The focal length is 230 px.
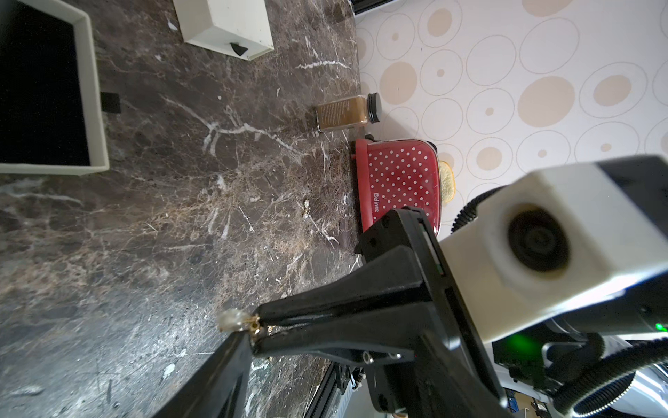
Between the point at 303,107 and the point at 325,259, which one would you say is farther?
the point at 325,259

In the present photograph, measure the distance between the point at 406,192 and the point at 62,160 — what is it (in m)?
0.518

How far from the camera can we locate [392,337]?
0.102 meters

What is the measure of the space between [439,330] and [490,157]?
67.2 cm

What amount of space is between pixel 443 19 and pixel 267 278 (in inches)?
28.53

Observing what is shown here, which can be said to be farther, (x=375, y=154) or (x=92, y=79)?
(x=375, y=154)

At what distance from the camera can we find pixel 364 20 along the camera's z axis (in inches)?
26.60

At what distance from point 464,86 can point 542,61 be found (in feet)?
0.525

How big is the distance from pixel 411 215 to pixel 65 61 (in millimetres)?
199

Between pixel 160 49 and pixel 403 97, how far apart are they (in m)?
0.634

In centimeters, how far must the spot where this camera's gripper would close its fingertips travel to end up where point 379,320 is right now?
2.4

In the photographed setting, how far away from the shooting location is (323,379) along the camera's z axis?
0.412 meters

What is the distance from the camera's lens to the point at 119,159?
6.08 inches

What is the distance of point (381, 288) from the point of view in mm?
110

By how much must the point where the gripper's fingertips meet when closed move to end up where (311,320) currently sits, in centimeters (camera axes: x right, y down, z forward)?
(-0.9, -0.2, 1.3)

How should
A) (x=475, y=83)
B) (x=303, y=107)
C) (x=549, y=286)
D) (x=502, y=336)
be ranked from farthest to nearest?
(x=475, y=83) > (x=303, y=107) > (x=502, y=336) > (x=549, y=286)

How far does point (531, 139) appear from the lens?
23.00 inches

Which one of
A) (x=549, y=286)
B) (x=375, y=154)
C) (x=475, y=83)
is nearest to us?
(x=549, y=286)

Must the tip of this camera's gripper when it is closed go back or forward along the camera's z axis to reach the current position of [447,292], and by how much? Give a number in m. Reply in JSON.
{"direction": "forward", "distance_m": 0.030}

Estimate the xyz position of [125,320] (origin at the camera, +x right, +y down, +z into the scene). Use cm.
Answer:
(-13.6, 7.0, 15.5)

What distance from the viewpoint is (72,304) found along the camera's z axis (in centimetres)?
13.3

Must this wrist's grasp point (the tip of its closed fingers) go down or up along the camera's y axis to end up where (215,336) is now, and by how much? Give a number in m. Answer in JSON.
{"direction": "down", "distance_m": 0.060}

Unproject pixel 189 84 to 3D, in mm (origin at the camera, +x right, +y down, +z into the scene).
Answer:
(-121, -100, 200)

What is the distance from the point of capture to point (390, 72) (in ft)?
2.223

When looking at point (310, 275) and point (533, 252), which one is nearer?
point (533, 252)

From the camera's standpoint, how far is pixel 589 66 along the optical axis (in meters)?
0.515

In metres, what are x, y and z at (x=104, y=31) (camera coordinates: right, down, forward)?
(-0.144, -0.106, 0.149)
